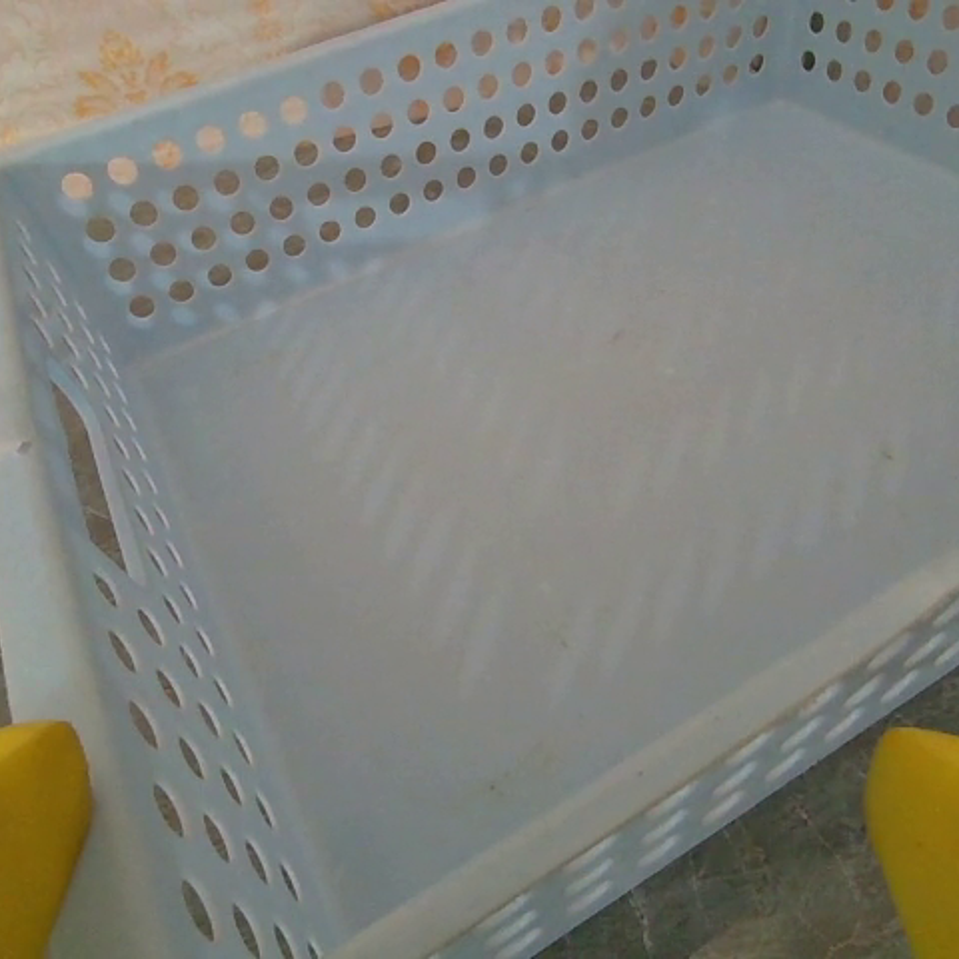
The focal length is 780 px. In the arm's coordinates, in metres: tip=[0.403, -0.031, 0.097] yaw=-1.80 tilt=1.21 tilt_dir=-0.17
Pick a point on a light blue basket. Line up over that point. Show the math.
Light blue basket: pixel (28, 518)
Where the gripper would land: (541, 932)
Offset right in the image ≈ -0.073 m
Offset up in the image ≈ 0.044 m
Image right, in the arm's axes = (cos(yaw), sin(yaw)) = (cos(-1.80), sin(-1.80)) = (-0.227, -0.974)
Image up, in the arm's axes = (-sin(yaw), cos(yaw)) = (0.974, -0.227)
Move = offset right × image right + offset up × image up = -0.073 × (-0.227, -0.974) + 0.044 × (0.974, -0.227) = (0.059, 0.061) m
Target = tip + move = (0.403, -0.031) + (0.059, 0.061) = (0.462, 0.030) m
Length of the move = √(0.059² + 0.061²) = 0.085 m
Already lined up (within 0.02 m)? 0.085 ≥ 0.02, so no
